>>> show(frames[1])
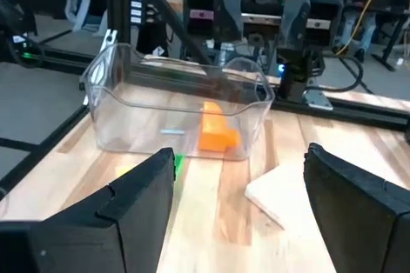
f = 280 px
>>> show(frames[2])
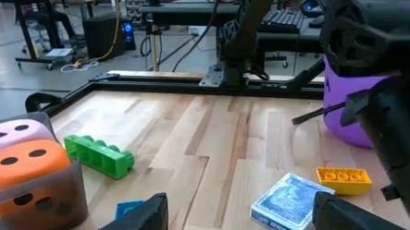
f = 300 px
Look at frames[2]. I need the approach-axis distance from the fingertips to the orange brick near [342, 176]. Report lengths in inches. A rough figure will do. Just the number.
10
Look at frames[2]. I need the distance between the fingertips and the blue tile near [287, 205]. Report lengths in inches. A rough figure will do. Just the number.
10
